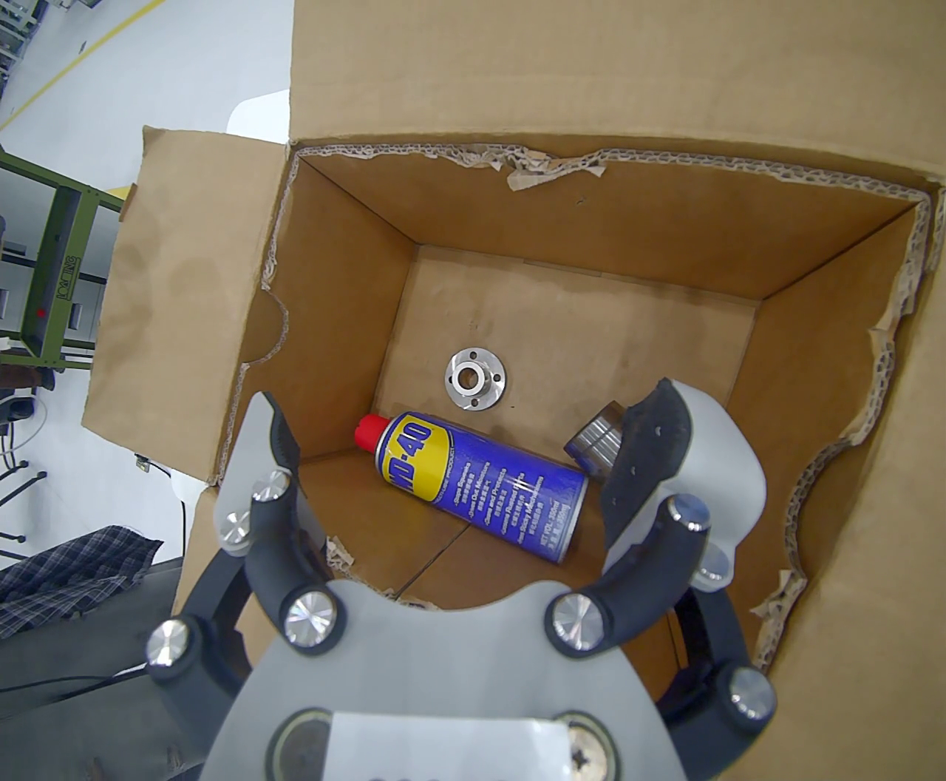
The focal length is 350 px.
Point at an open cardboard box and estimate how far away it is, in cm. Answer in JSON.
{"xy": [576, 236], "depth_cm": 22.3}
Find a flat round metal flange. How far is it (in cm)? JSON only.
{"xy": [474, 380], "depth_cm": 32.5}
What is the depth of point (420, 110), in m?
0.166
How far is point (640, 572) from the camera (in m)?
0.065
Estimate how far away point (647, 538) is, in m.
0.072
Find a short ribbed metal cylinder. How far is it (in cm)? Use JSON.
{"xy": [596, 439], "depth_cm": 24.1}
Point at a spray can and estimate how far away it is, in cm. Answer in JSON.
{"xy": [478, 489], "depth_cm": 25.4}
